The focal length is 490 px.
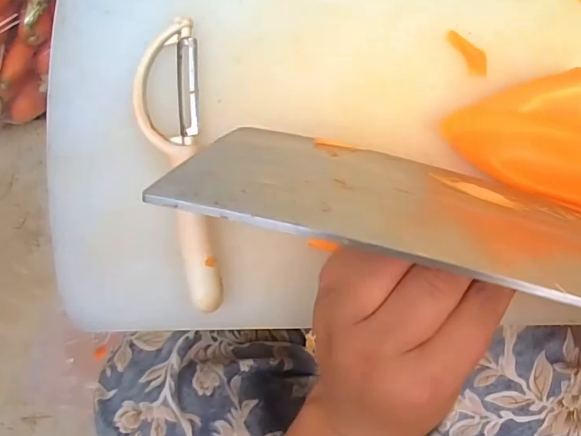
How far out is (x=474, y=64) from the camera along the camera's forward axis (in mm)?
219

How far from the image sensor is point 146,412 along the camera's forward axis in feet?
0.782

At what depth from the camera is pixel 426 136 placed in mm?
227

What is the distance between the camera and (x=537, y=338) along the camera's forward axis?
24.6 centimetres

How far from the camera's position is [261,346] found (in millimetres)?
335

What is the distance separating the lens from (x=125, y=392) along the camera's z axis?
0.811ft

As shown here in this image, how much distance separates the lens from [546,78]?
0.685 feet
